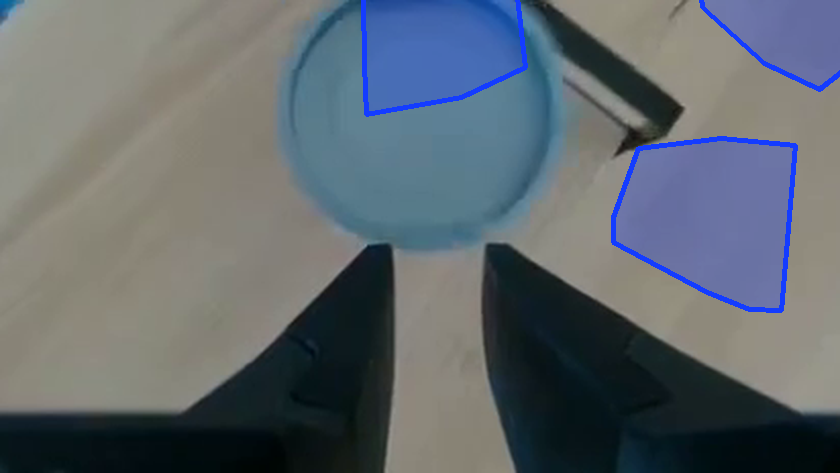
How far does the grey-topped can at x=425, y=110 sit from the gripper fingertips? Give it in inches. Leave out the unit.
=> 1.9
